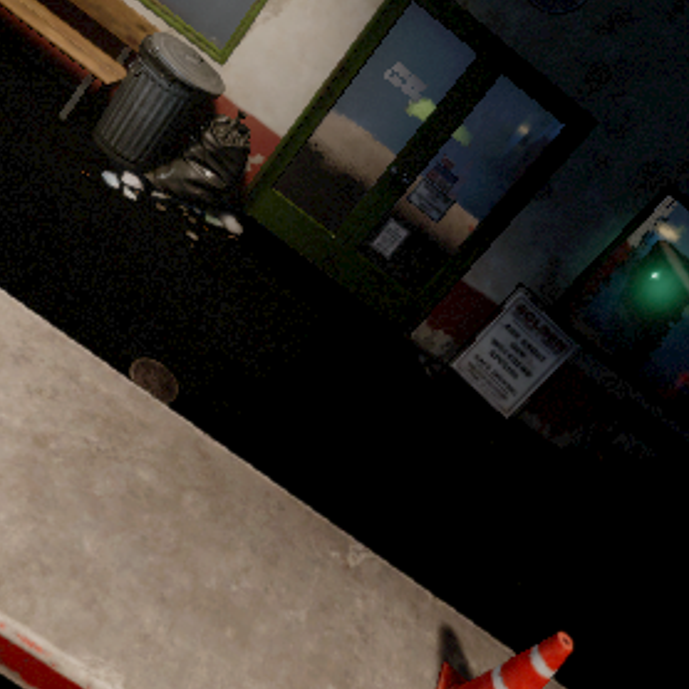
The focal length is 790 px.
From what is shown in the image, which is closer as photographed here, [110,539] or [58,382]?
[110,539]

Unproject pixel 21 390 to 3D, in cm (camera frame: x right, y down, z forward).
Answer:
(-145, 17, 379)

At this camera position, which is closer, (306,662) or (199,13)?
(306,662)

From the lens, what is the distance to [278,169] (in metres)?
6.83

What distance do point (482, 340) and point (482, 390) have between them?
0.44 m

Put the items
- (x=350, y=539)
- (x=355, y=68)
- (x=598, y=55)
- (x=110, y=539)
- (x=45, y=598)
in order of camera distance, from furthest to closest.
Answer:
(x=355, y=68), (x=598, y=55), (x=350, y=539), (x=110, y=539), (x=45, y=598)

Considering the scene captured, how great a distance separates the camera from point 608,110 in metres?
6.05

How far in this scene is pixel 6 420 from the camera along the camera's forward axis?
3.62 meters

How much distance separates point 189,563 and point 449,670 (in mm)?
1453

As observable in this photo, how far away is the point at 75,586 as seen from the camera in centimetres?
328

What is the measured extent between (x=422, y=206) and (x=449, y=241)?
40cm

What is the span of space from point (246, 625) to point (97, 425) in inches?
45.1

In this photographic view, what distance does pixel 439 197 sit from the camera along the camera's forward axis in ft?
22.0

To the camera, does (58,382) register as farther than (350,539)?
No

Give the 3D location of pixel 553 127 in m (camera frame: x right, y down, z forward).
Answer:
(1.75, -1.82, 6.28)

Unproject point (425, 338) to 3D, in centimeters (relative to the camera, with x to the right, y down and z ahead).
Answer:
(75, -10, 722)

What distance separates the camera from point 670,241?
649 centimetres

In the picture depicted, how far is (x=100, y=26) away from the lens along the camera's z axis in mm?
6473

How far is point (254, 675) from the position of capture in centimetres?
349

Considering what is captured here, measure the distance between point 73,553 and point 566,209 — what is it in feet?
15.4

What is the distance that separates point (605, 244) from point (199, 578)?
4455 mm

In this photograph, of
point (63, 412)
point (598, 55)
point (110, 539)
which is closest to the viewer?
point (110, 539)

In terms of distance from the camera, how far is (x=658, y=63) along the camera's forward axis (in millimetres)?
5822
